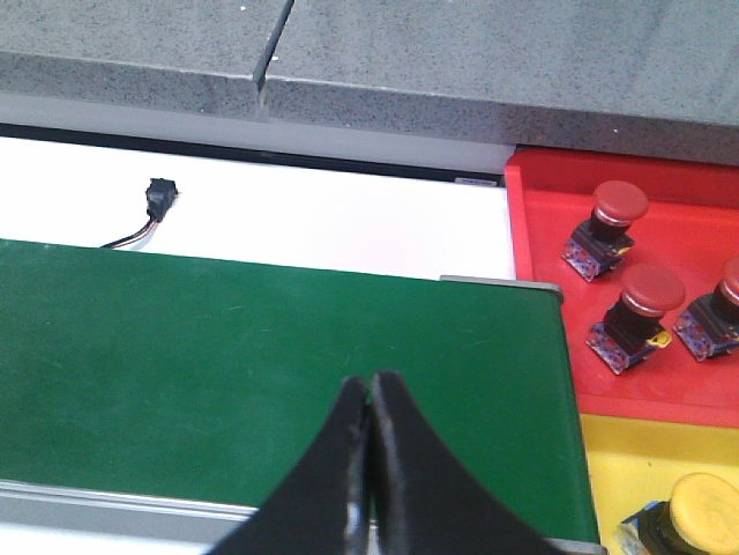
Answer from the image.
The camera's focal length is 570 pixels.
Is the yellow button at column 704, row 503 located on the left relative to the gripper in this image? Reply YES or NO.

NO.

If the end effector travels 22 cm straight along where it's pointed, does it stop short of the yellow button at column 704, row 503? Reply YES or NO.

NO.

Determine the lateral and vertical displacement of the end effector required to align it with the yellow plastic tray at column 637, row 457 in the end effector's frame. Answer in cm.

16.7 cm to the right, 17.0 cm down.

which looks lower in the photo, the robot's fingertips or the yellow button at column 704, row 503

The yellow button at column 704, row 503.

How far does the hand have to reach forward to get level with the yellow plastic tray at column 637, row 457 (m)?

0.200 m.

